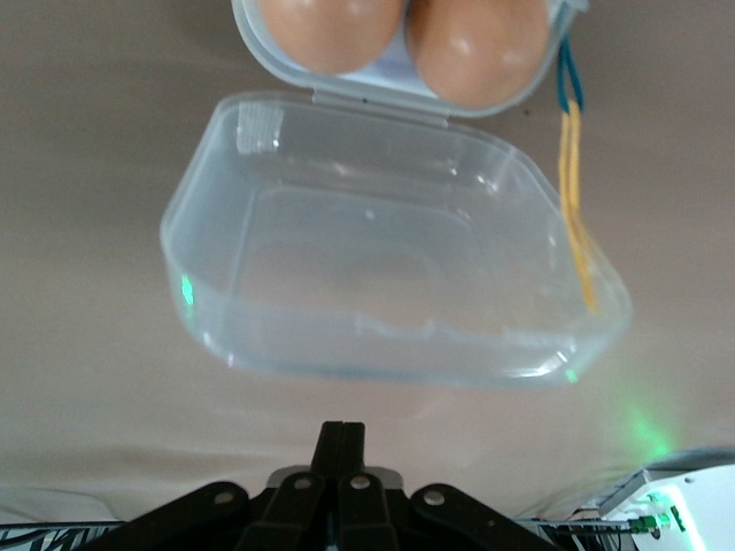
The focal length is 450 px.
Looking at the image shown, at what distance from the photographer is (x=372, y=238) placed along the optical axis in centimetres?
24.2

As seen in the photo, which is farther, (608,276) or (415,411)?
(415,411)

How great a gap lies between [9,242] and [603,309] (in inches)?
13.60

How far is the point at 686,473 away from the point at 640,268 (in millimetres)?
440

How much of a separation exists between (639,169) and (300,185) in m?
0.168

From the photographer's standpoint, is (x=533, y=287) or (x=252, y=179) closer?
(x=252, y=179)

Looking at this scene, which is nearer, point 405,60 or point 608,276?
point 405,60

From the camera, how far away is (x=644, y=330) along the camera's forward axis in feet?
1.064

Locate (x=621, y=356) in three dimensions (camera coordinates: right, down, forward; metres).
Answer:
(0.199, 0.060, 0.350)

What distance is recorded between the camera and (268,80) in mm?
178

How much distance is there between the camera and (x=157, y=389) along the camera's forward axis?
34.2 centimetres

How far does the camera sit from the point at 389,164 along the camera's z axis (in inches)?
8.24

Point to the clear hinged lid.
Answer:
(391, 247)

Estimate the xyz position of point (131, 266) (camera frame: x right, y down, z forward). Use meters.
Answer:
(-0.134, -0.008, 0.247)

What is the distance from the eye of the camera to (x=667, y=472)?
1.840ft

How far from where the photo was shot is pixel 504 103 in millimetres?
141

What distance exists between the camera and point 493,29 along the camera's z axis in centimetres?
12.4

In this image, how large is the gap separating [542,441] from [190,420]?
350mm
